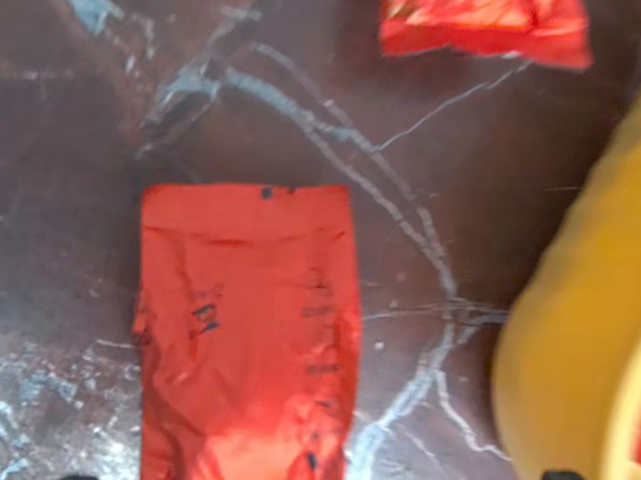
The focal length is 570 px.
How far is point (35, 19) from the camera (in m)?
0.146
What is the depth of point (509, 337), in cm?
16.8
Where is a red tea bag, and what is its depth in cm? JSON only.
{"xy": [248, 271], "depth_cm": 14.3}
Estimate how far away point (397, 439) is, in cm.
17.4
